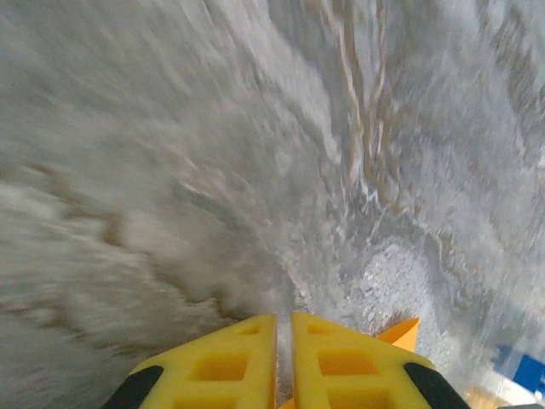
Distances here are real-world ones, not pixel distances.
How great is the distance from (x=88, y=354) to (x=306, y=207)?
63 millimetres

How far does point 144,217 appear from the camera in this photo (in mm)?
69

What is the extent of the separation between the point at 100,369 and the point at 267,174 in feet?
0.189

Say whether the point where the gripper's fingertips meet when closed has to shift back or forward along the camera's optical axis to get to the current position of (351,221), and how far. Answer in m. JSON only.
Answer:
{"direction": "forward", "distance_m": 0.018}

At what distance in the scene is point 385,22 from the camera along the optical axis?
0.318 ft

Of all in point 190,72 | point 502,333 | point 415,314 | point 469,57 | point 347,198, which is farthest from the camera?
point 502,333

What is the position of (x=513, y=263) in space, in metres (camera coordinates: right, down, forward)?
(0.173, 0.043, 0.241)

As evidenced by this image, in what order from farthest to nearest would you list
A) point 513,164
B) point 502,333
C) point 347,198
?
point 502,333
point 513,164
point 347,198

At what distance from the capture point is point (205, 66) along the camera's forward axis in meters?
0.068

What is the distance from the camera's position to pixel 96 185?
0.062 meters

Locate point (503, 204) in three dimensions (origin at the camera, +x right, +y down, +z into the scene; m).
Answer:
(0.134, -0.001, 0.196)

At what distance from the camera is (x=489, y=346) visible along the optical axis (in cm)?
25.7

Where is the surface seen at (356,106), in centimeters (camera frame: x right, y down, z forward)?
(2.4, -2.9, 9.8)

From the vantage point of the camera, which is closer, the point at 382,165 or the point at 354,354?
the point at 354,354

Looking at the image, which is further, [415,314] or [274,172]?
[415,314]

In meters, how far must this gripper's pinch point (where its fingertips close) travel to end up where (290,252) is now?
0.022

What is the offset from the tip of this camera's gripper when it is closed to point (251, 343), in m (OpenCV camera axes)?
(-0.007, -0.005, -0.021)

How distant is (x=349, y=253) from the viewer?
0.115 meters

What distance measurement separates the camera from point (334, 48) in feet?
0.288

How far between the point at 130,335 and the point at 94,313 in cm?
1.0

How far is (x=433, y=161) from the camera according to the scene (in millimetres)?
134

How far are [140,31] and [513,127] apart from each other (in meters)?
0.190

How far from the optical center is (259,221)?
8.7 centimetres

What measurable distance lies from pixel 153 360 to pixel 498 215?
0.670 ft

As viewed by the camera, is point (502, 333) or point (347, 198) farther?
point (502, 333)

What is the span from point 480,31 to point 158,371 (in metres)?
0.159

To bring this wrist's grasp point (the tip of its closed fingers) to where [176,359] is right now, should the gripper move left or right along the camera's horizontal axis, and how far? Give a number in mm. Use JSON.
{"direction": "left", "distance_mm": 21}
